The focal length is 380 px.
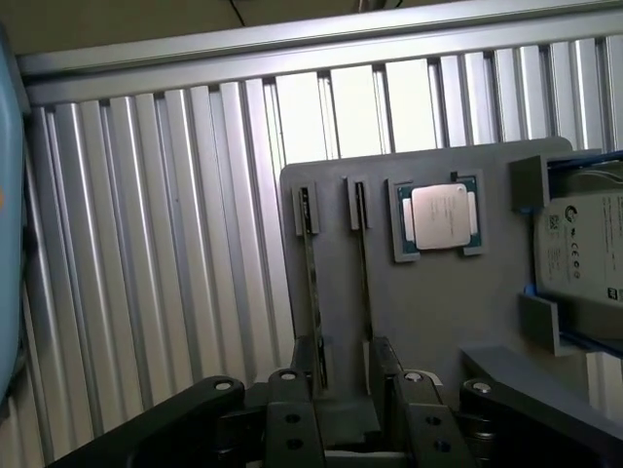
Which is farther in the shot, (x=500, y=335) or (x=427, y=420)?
(x=500, y=335)

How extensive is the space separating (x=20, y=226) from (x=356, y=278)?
22.6 centimetres

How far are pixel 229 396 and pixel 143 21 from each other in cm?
133.2

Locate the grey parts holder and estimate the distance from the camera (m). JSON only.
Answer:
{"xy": [428, 312], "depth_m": 0.273}

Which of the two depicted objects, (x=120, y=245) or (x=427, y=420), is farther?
(x=120, y=245)

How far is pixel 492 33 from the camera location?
27.4 cm

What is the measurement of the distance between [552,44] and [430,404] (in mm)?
295

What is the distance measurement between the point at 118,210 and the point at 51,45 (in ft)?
3.972

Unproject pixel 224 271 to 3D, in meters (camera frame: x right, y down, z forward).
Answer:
(-0.063, 0.024, 0.282)

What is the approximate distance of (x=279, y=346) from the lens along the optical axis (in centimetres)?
28.2

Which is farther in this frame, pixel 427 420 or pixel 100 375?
pixel 100 375

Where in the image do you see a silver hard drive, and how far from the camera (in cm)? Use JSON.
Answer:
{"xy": [584, 253], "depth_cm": 21.6}

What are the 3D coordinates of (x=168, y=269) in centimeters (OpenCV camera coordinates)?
(-10.4, 2.3, 28.2)

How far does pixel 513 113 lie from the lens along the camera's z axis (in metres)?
0.276

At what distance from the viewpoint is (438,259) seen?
0.271 m

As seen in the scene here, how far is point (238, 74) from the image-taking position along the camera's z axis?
0.277 meters

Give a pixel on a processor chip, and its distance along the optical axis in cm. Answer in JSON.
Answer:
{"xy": [438, 215], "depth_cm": 25.7}

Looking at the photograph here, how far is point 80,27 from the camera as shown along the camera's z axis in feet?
3.735

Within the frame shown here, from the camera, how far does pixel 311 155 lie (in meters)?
0.278

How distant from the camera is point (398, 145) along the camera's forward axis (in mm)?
276
